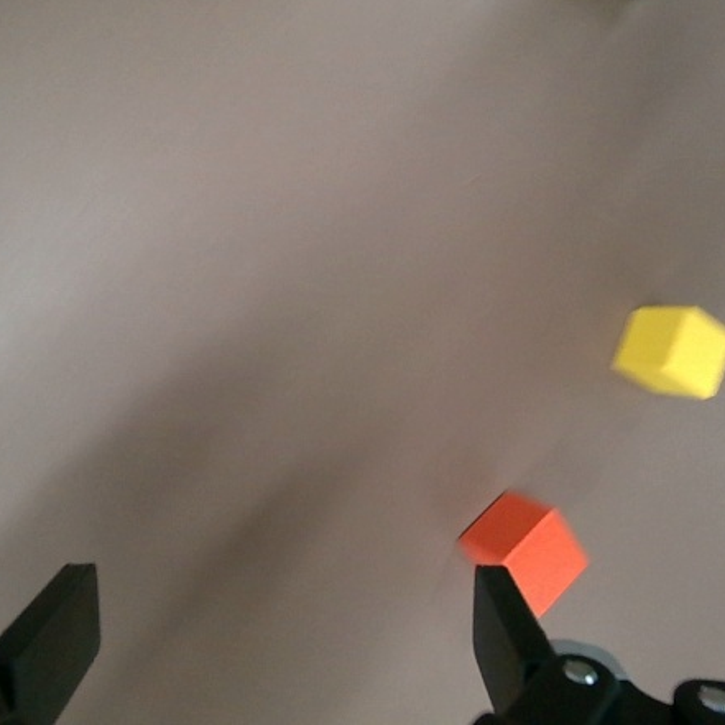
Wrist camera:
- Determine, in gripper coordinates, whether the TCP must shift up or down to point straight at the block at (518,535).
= down
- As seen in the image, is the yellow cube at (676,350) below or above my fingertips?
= above
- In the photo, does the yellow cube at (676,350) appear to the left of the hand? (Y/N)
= N
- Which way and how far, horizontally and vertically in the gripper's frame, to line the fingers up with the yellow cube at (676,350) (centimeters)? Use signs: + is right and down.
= (24.7, -2.9)
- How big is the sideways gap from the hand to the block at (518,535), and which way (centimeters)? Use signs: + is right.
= 12.8
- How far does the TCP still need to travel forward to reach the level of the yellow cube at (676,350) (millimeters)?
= 272
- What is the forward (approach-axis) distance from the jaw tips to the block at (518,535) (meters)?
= 0.225
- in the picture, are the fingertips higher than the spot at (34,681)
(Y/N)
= Y
